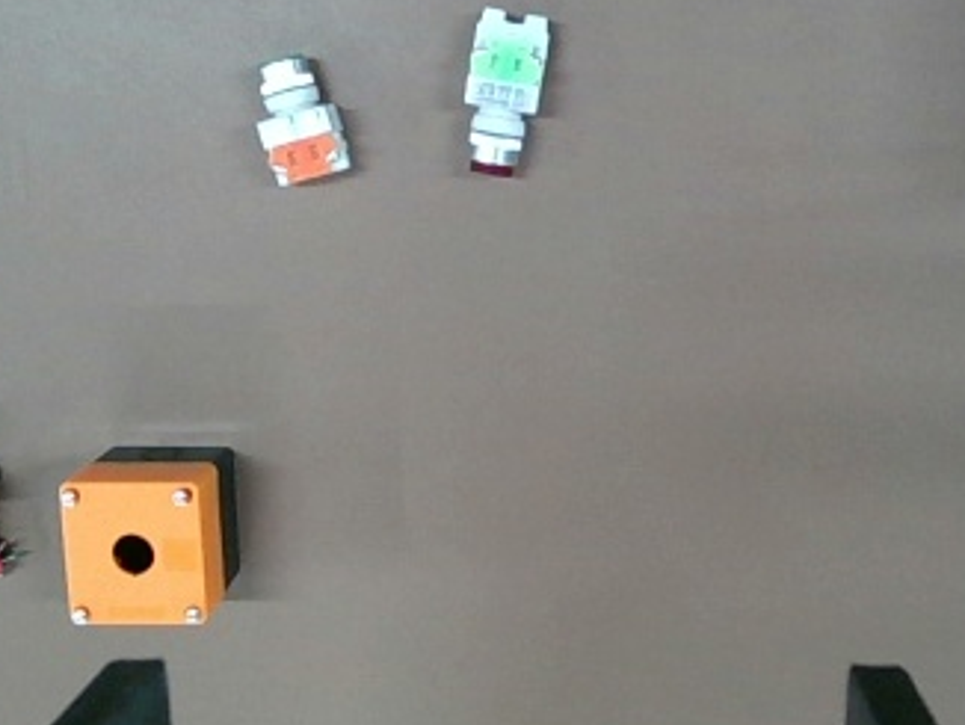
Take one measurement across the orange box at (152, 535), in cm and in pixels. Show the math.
Actual size ≈ 8.6 cm
Edge pixels: (63, 535), (235, 535)
Size in pixels = 235 − 63 = 172 px
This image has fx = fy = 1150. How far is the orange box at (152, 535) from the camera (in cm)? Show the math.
Depth = focal length × actual size / size in pixels = 1150 × 8.6 / 172 = 57.5 cm
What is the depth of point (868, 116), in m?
0.611
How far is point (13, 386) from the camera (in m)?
0.632
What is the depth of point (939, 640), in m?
0.660
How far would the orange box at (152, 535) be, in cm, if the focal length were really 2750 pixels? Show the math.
Depth = focal length × actual size / size in pixels = 2750 × 8.6 / 172 = 137.5 cm
